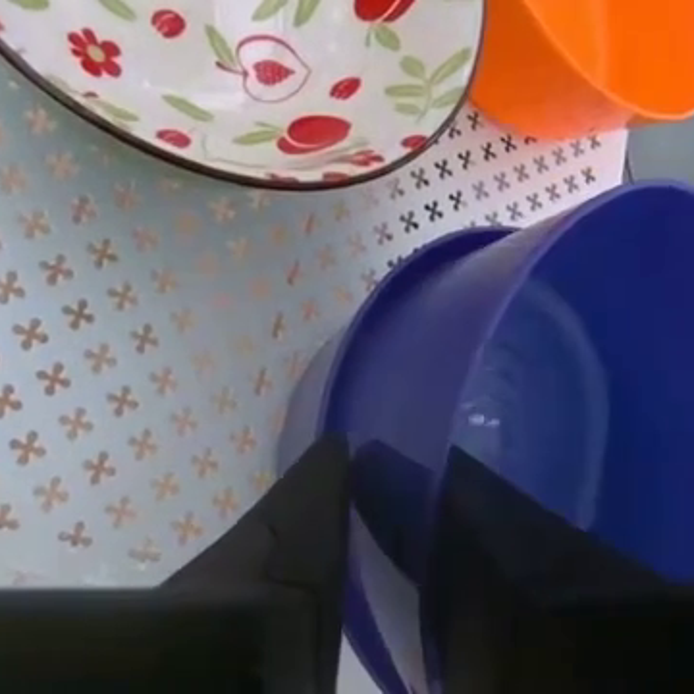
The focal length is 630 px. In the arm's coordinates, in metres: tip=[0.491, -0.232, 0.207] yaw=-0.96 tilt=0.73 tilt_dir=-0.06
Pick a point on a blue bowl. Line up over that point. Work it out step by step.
Blue bowl: pixel (619, 386)
Spot straight below the gripper: (252, 464)
Gap right in the image ≈ 0.075 m
Gap up in the image ≈ 0.018 m
Image right, in the arm's axes = (cos(yaw), sin(yaw)) = (cos(-0.96), sin(-0.96)) = (0.574, -0.819)
Image up, in the arm's axes = (-sin(yaw), cos(yaw)) = (0.819, 0.574)
Move = gap right × image right + gap up × image up = 0.075 × (0.574, -0.819) + 0.018 × (0.819, 0.574) = (0.058, -0.051) m
Target = tip + move = (0.491, -0.232) + (0.058, -0.051) = (0.549, -0.283) m
Distance to move = √(0.058² + (-0.051)²) = 0.077 m
Already lined up (within 0.02 m)? 0.077 ≥ 0.02, so no
